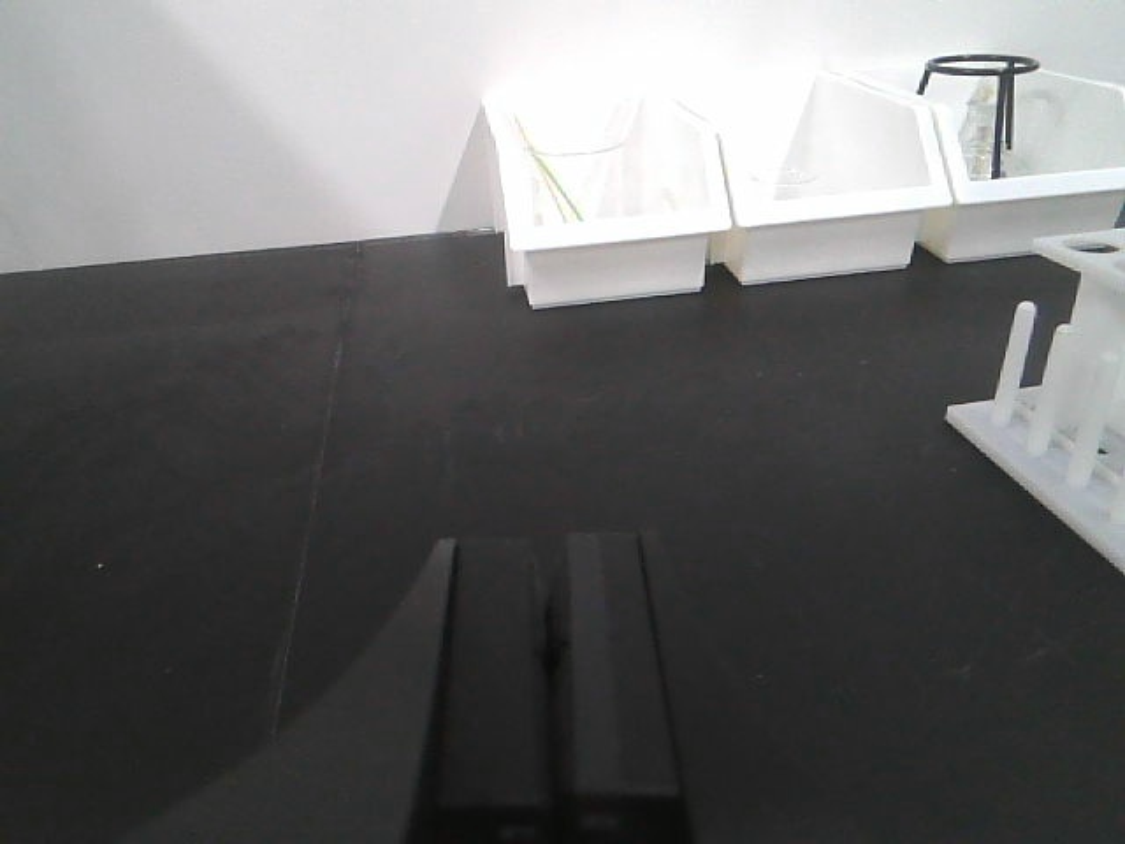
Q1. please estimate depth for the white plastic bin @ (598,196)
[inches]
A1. 30.7 in

